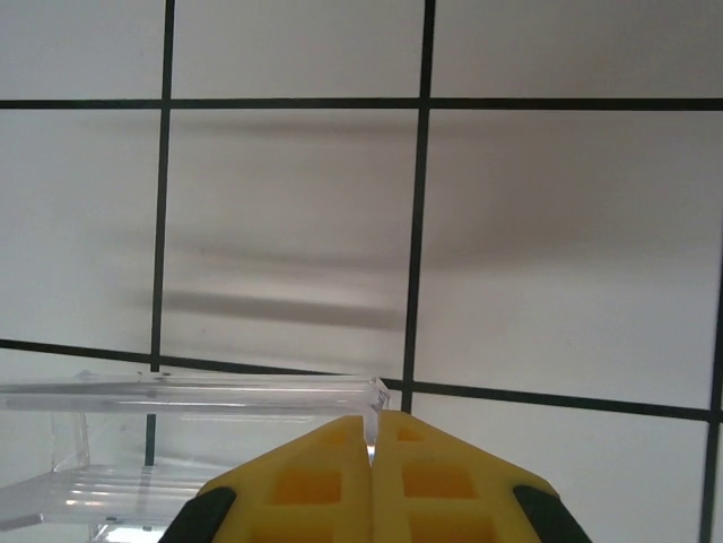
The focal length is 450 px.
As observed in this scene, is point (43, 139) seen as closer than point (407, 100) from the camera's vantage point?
No

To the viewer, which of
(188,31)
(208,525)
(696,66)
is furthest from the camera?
(188,31)

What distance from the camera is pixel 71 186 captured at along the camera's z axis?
180 millimetres

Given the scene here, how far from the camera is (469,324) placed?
156mm

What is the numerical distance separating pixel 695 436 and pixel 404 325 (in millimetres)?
101

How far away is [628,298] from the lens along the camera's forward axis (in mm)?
147

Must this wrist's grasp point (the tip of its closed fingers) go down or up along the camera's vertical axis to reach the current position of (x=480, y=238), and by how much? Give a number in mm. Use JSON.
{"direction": "up", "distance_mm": 48}

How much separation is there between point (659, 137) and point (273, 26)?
0.14m

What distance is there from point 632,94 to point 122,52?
188 mm

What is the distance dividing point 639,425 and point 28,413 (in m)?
0.24

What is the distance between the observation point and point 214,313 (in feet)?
0.56

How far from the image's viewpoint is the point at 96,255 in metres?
0.18

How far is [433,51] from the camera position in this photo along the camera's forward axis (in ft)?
0.51

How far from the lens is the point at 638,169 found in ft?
0.48

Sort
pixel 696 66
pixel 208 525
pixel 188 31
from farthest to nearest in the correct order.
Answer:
pixel 188 31
pixel 696 66
pixel 208 525

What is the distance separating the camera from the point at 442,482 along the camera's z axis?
0.07 m

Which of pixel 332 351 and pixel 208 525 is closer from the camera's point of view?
pixel 208 525

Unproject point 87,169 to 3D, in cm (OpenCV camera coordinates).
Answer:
(-11.0, -4.3, 17.8)

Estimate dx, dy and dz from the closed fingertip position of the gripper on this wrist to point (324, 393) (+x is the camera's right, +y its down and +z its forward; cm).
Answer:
(-1.5, 0.6, 6.1)

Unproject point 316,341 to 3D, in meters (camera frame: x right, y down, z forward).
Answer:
(-0.016, 0.024, 0.165)

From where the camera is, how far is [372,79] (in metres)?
0.16

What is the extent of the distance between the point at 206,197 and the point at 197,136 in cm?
2.4

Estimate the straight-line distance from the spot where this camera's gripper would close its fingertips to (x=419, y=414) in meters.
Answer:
0.07

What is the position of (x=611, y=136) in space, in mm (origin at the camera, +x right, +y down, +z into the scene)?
(83, -46, 146)

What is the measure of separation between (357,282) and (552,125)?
0.09 meters

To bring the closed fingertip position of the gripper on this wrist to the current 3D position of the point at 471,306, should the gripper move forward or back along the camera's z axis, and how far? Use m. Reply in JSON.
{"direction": "forward", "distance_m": 0.062}
